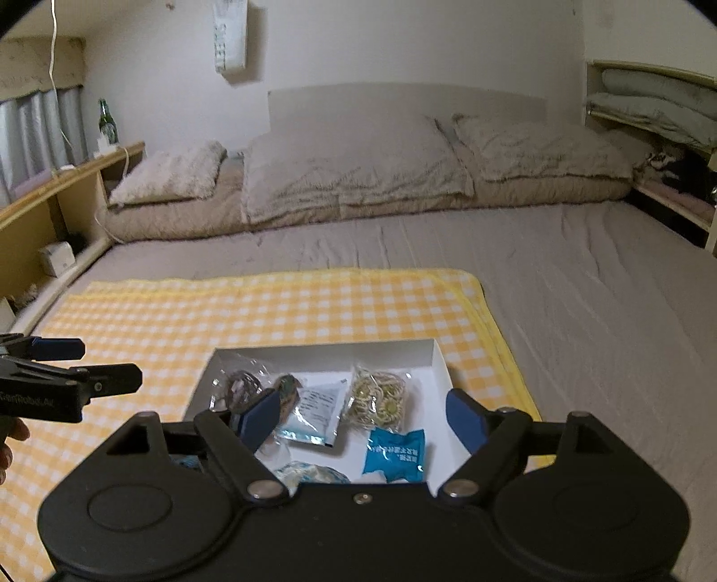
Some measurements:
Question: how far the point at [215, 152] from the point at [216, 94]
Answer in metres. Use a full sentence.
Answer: The point at [215, 152] and the point at [216, 94] sit about 0.27 m from each other.

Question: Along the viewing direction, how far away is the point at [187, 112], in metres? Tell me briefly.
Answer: The depth of the point at [187, 112] is 0.99 m.

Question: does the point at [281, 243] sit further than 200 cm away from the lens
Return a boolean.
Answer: False

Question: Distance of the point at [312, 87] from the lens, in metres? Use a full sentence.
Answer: In this image, the depth of the point at [312, 87] is roughly 1.01 m.

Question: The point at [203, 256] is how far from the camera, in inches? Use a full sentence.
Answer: The distance between the lens and the point at [203, 256] is 32 in.

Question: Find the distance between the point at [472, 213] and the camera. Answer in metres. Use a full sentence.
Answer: The camera sees the point at [472, 213] at a depth of 0.92 m.

